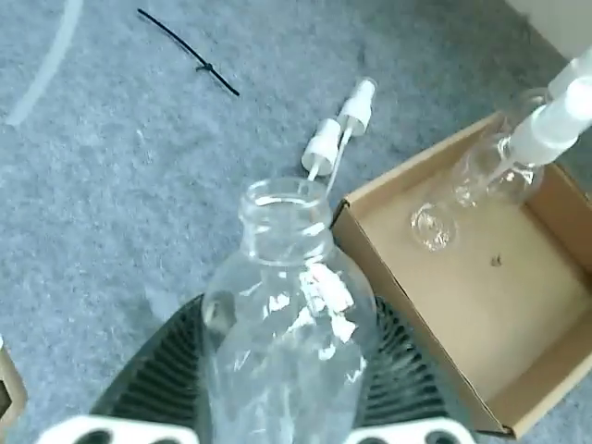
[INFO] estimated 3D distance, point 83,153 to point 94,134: 1.6cm.
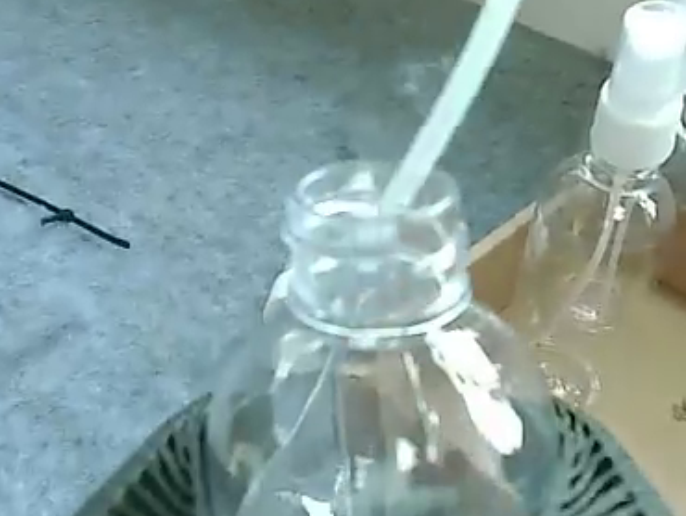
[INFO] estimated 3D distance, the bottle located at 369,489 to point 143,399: 20.4cm.
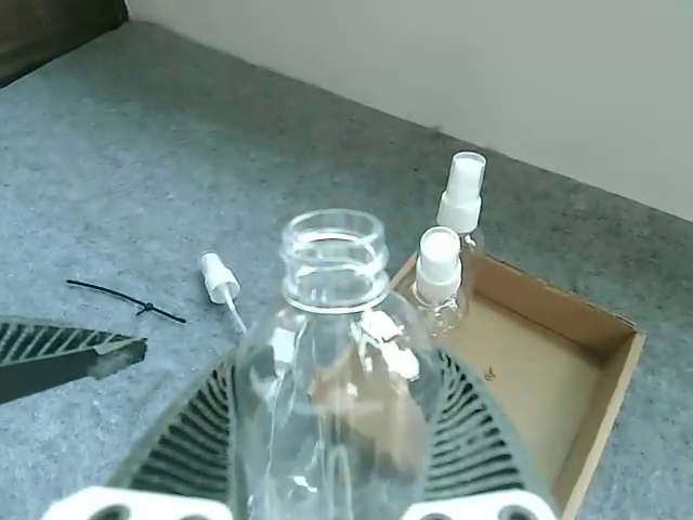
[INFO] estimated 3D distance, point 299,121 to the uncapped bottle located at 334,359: 45.3cm.
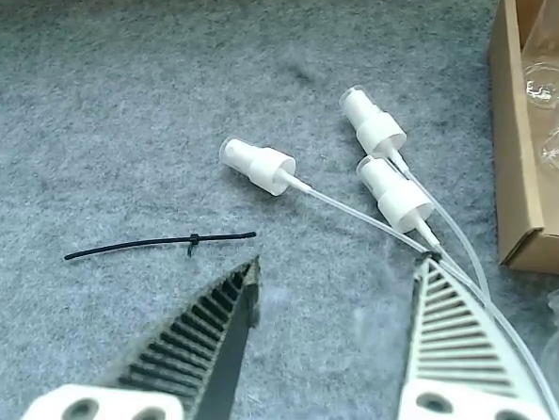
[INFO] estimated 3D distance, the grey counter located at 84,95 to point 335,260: 21.7cm.
